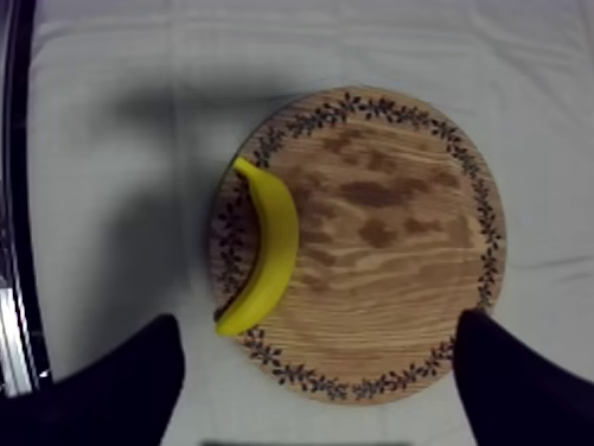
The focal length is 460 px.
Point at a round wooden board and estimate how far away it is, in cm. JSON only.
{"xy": [379, 166], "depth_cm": 43.7}
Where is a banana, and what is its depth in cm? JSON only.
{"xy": [259, 298], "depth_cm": 36.0}
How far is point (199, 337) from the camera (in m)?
0.384
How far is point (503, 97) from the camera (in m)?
0.483
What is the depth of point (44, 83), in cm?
33.7
